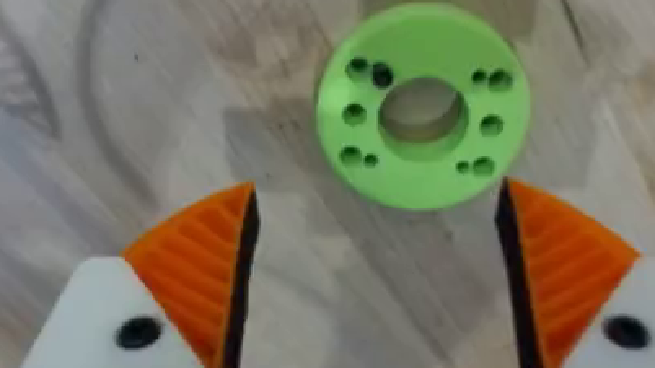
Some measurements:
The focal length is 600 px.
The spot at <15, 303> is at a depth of 32.8 centimetres.
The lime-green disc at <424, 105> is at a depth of 26.0 centimetres.
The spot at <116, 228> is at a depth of 30.2 centimetres.
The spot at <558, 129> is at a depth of 26.5 centimetres.
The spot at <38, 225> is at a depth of 30.4 centimetres.
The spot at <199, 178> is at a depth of 28.6 centimetres.
